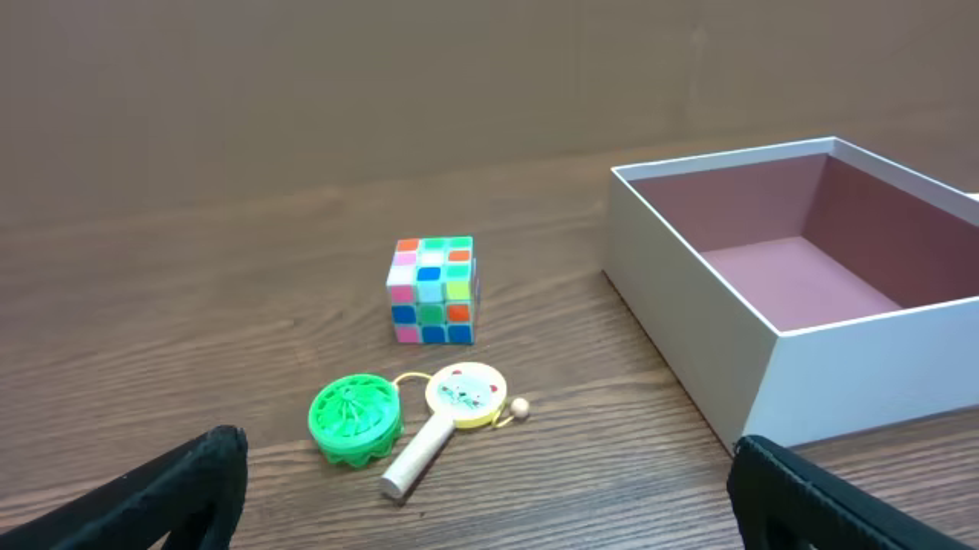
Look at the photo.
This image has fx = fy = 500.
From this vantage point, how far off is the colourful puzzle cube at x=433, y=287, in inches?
The camera is 12.9 in from the colourful puzzle cube at x=433, y=287.
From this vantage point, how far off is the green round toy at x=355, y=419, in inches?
The camera is 11.1 in from the green round toy at x=355, y=419.
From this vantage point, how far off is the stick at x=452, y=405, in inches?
The camera is 11.8 in from the stick at x=452, y=405.
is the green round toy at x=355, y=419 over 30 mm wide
Yes.
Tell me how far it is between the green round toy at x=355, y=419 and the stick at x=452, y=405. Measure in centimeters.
I get 5.6 cm.
